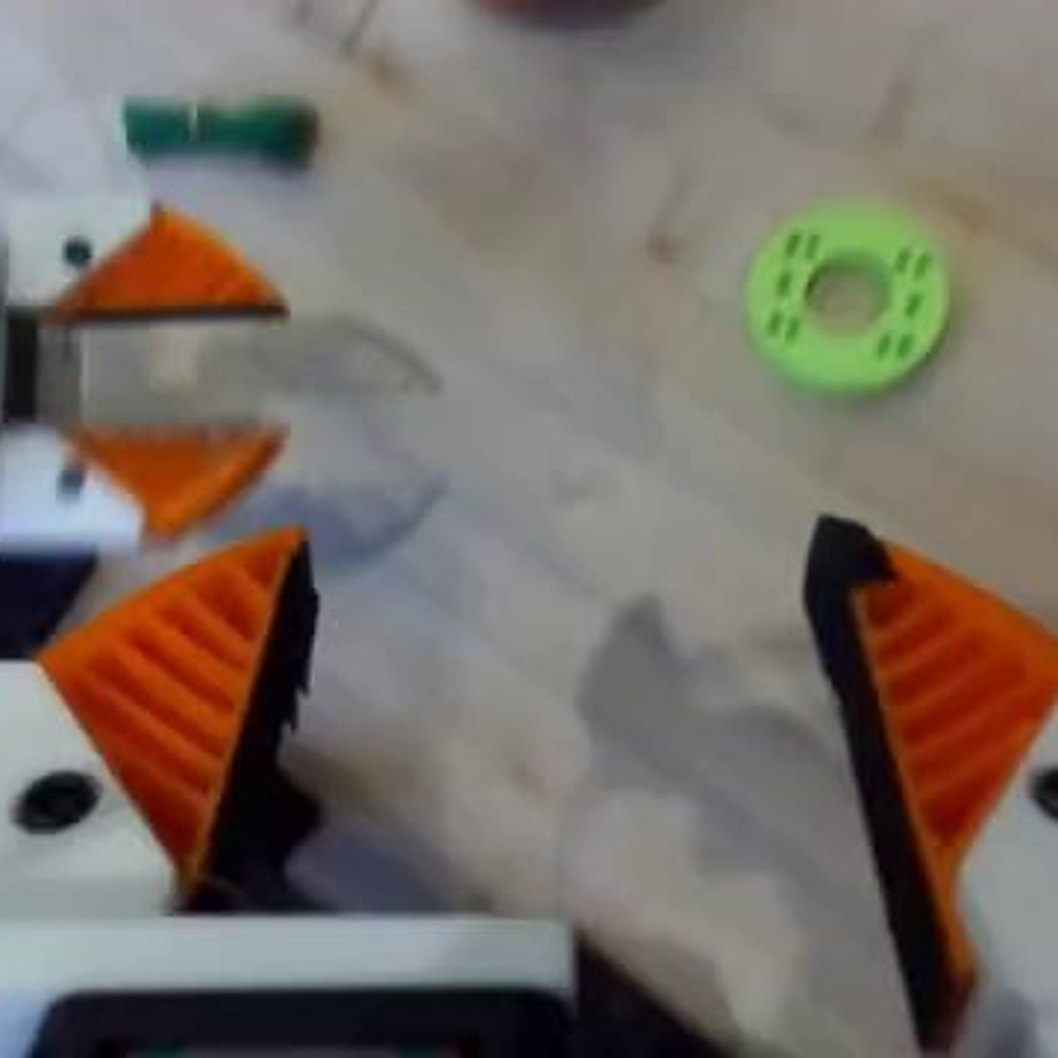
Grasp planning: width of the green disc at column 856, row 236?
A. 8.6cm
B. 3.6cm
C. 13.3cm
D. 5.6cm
A.
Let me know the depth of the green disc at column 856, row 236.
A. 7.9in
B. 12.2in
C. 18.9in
C.
